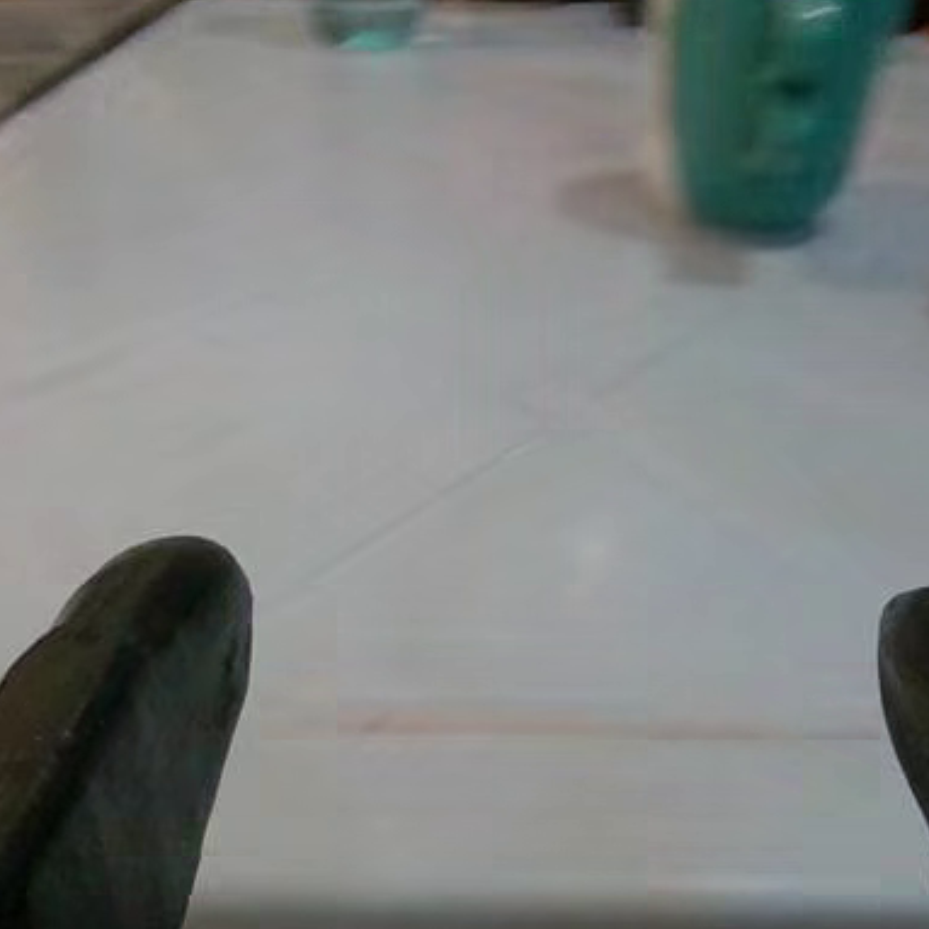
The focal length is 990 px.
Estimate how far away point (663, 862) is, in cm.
14.0
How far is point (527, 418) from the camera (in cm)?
23.7
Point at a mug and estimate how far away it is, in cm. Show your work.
Pixel: (770, 49)
Edge pixels: (658, 99), (867, 99)
Size in pixels = 867 - 658 = 209 px
True size: about 6.7 cm
Depth = focal length * true size / size in pixels = 990 * 6.7 / 209 = 31.7 cm
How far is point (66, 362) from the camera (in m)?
0.25
